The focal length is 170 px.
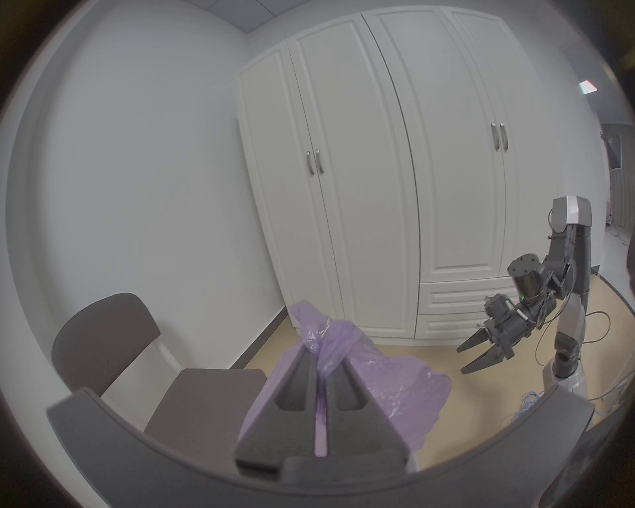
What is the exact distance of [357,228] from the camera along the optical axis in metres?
0.76

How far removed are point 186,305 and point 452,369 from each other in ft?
4.56

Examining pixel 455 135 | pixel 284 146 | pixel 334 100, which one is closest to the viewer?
pixel 455 135

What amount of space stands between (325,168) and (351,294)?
25.06 inches

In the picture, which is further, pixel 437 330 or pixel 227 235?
pixel 227 235

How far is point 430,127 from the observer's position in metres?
0.49

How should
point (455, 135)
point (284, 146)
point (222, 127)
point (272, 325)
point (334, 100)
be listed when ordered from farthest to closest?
point (272, 325) → point (222, 127) → point (284, 146) → point (334, 100) → point (455, 135)

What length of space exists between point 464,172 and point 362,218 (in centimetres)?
46.6

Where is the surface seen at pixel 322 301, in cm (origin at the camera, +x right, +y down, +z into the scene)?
(2.8, 27.1, 97.8)

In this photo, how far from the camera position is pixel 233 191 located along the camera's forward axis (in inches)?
40.15

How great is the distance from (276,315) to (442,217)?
1.29m

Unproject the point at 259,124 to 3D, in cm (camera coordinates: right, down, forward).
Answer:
(-30.0, -67.3, 73.7)

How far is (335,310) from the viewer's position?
3.171ft

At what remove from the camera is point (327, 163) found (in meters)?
0.70

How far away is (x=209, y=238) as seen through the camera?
85.6 centimetres

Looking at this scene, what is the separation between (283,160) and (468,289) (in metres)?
1.08

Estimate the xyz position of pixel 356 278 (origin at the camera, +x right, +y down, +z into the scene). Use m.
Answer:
(0.193, 0.123, 0.846)

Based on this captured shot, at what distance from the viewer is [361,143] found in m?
0.61

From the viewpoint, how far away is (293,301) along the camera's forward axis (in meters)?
1.03

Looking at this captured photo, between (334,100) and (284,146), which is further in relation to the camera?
(284,146)

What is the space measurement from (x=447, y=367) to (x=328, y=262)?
864 millimetres

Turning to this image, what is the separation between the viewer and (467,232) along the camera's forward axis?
22.34 inches

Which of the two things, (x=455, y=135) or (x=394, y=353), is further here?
(x=394, y=353)
